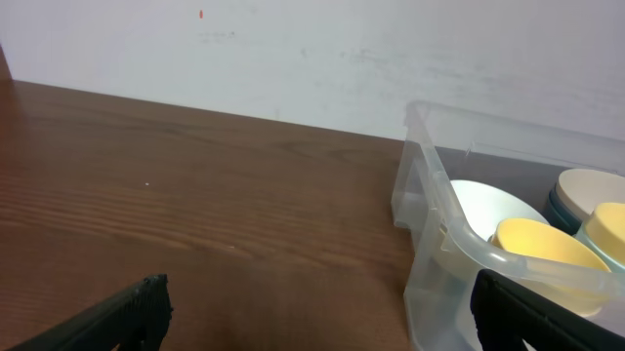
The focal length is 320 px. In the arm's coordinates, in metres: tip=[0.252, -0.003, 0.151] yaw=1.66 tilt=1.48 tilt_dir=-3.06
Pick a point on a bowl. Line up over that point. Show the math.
Bowl: at (589, 188)
Going straight down, the gripper lands: below the image
Gap right in the image ~ 0.346 m
Gap up in the image ~ 0.251 m
Image right, in the arm's axes = (cos(yaw), sin(yaw)) = (cos(1.66), sin(1.66)) = (-0.089, 0.996)
Image up, in the arm's axes = (-sin(yaw), cos(yaw)) = (-0.996, -0.089)
Move = gap right * image right + gap up * image up = 0.346 * (-0.089, 0.996) + 0.251 * (-0.996, -0.089) = (-0.281, 0.322) m
New position = tip + move = (0.252, -0.003) + (-0.281, 0.322) = (-0.029, 0.319) m
Length of the move = sqrt((-0.281)**2 + 0.322**2) = 0.427 m
Lined up to begin with (within 0.02 m)? 0.427 >= 0.02, so no
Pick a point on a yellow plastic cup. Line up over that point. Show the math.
Yellow plastic cup: at (530, 239)
Going straight down, the gripper lands: below the image
Gap right in the image ~ 0.189 m
Gap up in the image ~ 0.127 m
Image right, in the arm's axes = (cos(yaw), sin(yaw)) = (cos(1.66), sin(1.66)) = (-0.089, 0.996)
Image up, in the arm's axes = (-sin(yaw), cos(yaw)) = (-0.996, -0.089)
Move = gap right * image right + gap up * image up = 0.189 * (-0.089, 0.996) + 0.127 * (-0.996, -0.089) = (-0.143, 0.177) m
New position = tip + move = (0.252, -0.003) + (-0.143, 0.177) = (0.109, 0.174) m
Length of the move = sqrt((-0.143)**2 + 0.177**2) = 0.228 m
Lined up to begin with (within 0.02 m)? 0.228 >= 0.02, so no
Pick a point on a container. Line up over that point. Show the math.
Container: at (493, 150)
Going straight down, the gripper lands: below the image
Gap right in the image ~ 0.251 m
Gap up in the image ~ 0.311 m
Image right, in the arm's axes = (cos(yaw), sin(yaw)) = (cos(1.66), sin(1.66)) = (-0.089, 0.996)
Image up, in the arm's axes = (-sin(yaw), cos(yaw)) = (-0.996, -0.089)
Move = gap right * image right + gap up * image up = 0.251 * (-0.089, 0.996) + 0.311 * (-0.996, -0.089) = (-0.332, 0.222) m
New position = tip + move = (0.252, -0.003) + (-0.332, 0.222) = (-0.080, 0.219) m
Length of the move = sqrt((-0.332)**2 + 0.222**2) = 0.399 m
Lined up to begin with (within 0.02 m)? 0.399 >= 0.02, so no
